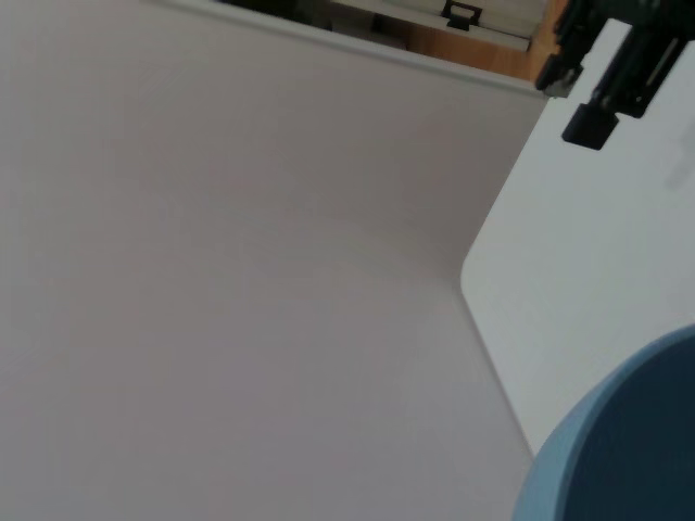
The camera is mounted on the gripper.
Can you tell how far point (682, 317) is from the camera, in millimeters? Estimated at 426 millimeters.
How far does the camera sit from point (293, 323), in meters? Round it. Around 0.61 meters.
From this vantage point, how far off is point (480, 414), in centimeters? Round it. Its depth is about 58 centimeters.
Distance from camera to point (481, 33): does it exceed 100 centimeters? yes
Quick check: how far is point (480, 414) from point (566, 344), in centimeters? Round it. Straight line: 10 centimeters.
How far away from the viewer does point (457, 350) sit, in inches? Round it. The camera is 25 inches from point (457, 350).
